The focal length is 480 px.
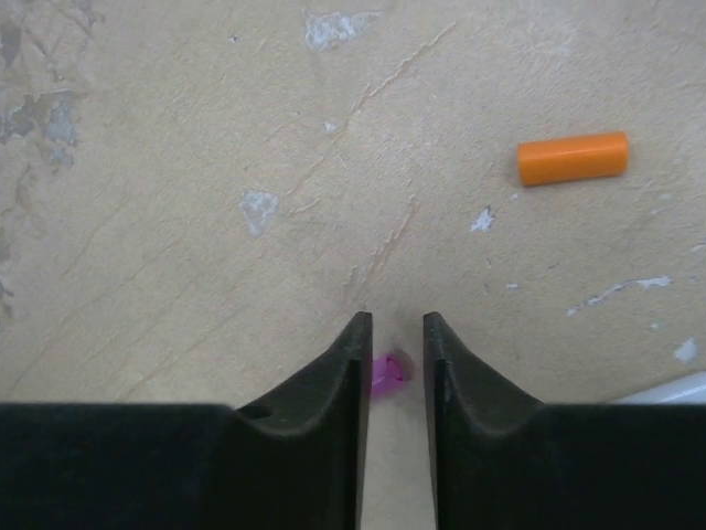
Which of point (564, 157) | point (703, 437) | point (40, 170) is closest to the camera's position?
point (703, 437)

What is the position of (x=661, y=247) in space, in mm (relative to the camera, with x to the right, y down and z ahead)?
(90, -5, 130)

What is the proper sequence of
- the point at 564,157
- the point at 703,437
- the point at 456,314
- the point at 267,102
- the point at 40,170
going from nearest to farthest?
the point at 703,437 → the point at 564,157 → the point at 456,314 → the point at 267,102 → the point at 40,170

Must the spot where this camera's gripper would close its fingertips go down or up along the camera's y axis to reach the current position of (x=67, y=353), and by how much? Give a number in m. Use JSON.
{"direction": "down", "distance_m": 0.023}

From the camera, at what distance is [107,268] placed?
21.8 cm

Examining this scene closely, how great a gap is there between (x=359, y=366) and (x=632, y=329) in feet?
0.278

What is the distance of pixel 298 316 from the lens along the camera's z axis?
18.0 centimetres

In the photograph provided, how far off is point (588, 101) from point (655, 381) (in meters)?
0.086

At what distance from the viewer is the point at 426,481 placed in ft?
0.533

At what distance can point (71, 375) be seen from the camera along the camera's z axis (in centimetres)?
23.0

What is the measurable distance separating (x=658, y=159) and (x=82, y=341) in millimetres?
240

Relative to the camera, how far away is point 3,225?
24.4cm

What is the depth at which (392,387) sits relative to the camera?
0.537 feet

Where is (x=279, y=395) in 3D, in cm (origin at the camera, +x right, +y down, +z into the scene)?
(-1.3, 2.3, 8.5)

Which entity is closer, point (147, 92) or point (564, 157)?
point (564, 157)

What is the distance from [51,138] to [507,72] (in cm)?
20.2

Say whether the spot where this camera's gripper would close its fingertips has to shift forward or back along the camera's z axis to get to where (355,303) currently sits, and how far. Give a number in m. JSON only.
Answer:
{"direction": "forward", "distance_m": 0.022}

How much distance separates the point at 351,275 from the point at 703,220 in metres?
0.111

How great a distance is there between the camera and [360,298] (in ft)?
0.557

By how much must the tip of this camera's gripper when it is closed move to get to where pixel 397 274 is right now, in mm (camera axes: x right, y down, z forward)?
(1, -15, 15)

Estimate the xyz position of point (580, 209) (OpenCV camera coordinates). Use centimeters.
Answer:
(7.0, -1.7, 13.9)

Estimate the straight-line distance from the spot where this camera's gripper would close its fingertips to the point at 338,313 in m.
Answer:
0.032

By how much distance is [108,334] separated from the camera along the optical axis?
0.219 m

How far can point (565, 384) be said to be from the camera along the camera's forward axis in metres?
0.143

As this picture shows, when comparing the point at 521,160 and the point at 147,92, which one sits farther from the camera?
the point at 147,92

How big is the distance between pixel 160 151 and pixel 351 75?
8.8 centimetres

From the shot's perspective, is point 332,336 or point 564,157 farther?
point 332,336
